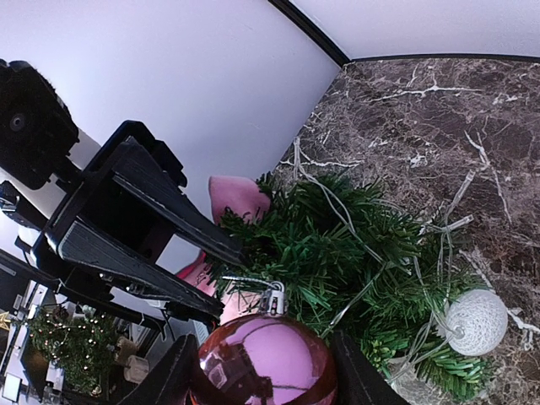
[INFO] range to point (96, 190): 5.0 inches
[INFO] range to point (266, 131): 30.8 inches
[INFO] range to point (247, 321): 3.3 inches
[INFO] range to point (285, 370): 2.6 inches
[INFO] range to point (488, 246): 10.7 inches
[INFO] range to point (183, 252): 31.6 inches
